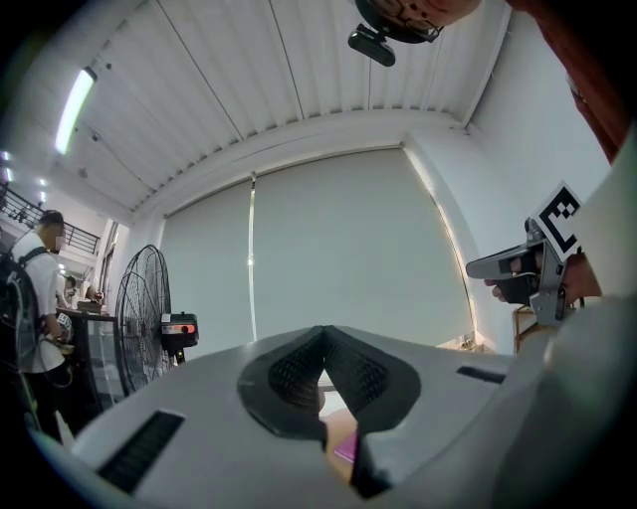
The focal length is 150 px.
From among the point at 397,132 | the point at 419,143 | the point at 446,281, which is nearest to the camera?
the point at 446,281

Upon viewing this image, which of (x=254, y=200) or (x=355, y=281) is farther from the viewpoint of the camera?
(x=254, y=200)

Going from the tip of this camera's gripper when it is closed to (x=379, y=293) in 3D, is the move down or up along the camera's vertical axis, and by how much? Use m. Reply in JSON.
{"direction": "down", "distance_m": 0.249}

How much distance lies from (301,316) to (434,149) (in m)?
1.983

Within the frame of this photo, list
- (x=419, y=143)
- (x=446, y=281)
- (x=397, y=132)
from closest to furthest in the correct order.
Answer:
(x=446, y=281) < (x=419, y=143) < (x=397, y=132)

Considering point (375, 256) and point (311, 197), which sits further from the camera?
point (311, 197)

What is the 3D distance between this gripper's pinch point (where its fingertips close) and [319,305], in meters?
1.020

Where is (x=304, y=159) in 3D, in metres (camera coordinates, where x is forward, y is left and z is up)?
(1.509, 0.154, 1.035)

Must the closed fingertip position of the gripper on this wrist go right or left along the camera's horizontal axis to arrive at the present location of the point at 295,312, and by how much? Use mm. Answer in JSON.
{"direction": "left", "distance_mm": 181}

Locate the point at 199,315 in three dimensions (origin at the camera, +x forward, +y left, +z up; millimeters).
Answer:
(1203, 1182, -635)

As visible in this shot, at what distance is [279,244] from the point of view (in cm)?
127.5

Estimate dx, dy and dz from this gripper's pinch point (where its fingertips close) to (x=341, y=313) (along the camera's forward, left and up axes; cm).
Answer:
(91.9, -16.4, -39.0)

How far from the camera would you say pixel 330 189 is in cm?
135.7

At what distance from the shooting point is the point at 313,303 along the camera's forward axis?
1.083 m

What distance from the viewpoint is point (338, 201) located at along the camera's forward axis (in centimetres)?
130.5

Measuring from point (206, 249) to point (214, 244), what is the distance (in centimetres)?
12.3

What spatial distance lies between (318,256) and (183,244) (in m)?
1.734

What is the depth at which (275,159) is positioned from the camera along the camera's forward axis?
4.910 feet

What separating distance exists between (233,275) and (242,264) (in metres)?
0.135

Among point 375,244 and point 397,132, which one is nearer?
point 375,244

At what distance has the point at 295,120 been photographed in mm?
1342

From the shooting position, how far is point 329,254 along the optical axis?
1175 mm

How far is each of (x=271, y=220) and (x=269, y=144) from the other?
2.932 ft

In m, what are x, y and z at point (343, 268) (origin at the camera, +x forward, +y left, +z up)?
(1.121, -0.196, -0.126)

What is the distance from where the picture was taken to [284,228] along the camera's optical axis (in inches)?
51.72

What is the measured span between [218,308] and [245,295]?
332mm

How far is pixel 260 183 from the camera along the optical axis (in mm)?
1546
